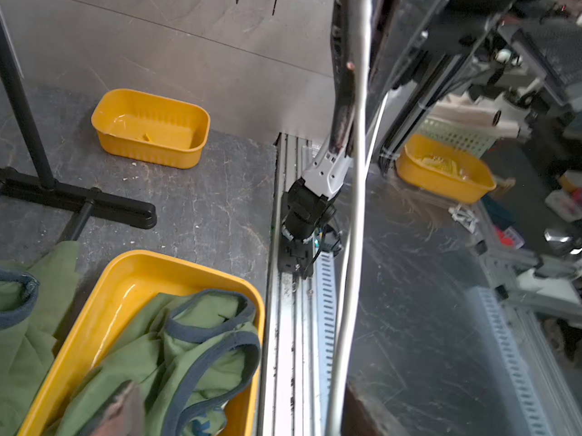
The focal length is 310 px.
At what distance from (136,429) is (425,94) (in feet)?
2.730

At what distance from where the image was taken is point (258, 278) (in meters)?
0.574

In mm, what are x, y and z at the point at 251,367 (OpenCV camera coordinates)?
(-53, 184, 393)

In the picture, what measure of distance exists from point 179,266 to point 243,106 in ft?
1.645

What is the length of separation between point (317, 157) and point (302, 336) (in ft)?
0.933

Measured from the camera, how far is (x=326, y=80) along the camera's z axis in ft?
2.528

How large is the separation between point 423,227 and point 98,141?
79.6 centimetres

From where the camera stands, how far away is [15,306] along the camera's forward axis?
0.193 m

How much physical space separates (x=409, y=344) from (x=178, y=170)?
0.571 metres

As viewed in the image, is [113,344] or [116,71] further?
[116,71]

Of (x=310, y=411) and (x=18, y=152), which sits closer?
(x=310, y=411)

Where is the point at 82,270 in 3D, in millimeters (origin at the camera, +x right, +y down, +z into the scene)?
(-352, 82, 460)

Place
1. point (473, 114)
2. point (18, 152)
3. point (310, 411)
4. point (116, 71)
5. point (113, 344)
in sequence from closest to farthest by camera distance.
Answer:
point (113, 344) < point (310, 411) < point (18, 152) < point (116, 71) < point (473, 114)

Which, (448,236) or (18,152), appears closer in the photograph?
(18,152)

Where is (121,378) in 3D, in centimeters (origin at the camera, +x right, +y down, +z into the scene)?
(-20.3, 18.0, 33.2)

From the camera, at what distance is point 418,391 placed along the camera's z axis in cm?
55.2

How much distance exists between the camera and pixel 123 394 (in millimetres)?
78

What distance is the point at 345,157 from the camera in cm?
47.8

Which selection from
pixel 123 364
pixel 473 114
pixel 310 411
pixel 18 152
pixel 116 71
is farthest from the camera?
pixel 473 114

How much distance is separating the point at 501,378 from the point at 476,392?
0.237ft

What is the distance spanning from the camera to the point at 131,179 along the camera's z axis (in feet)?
1.990

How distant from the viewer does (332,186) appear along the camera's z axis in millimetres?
507

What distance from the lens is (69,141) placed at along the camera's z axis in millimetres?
608
